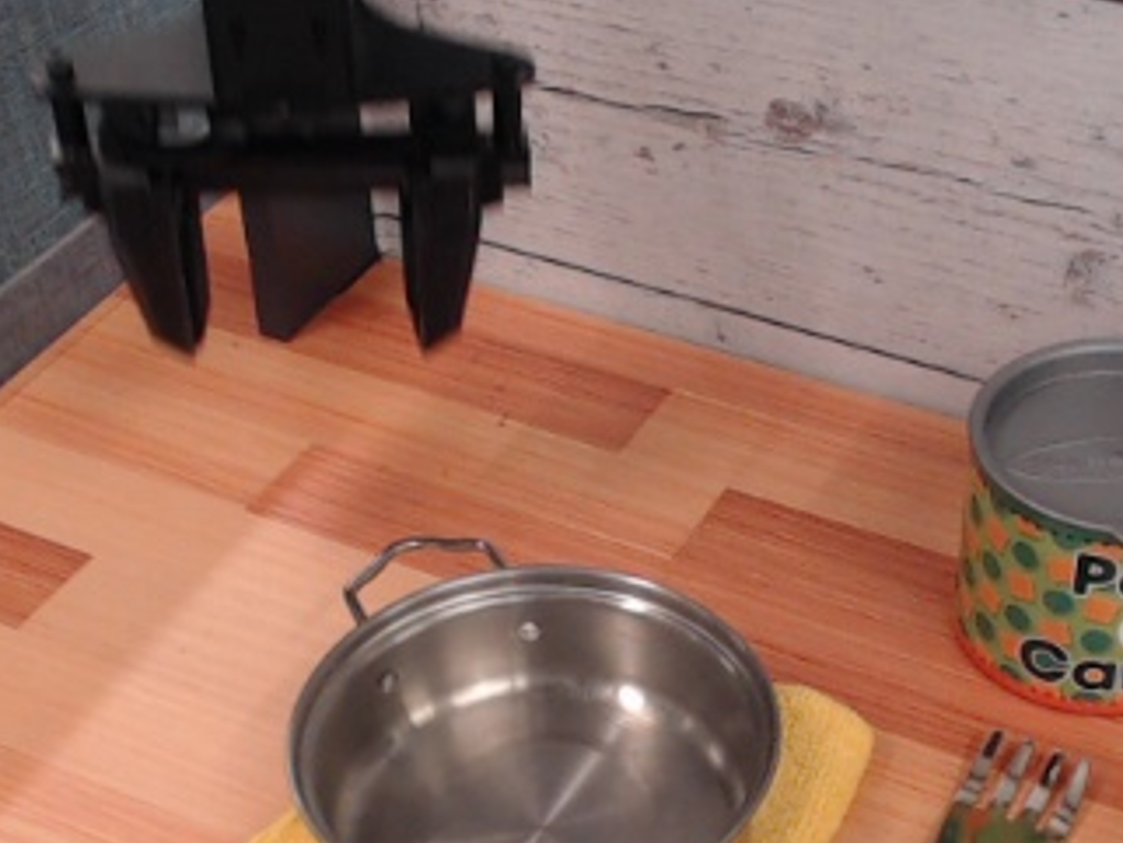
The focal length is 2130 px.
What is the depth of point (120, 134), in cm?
44.5
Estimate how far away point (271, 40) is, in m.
0.427
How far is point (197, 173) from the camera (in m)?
0.455
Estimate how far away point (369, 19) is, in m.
0.460
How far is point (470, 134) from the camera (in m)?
0.455
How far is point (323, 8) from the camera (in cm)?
42.3
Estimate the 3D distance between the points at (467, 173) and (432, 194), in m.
0.009
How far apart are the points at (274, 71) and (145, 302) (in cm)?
6.5
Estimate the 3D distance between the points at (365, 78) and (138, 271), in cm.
6.6
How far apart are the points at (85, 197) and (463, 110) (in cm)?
8.3
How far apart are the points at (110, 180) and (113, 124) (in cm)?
1.3
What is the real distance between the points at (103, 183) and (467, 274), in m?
0.079
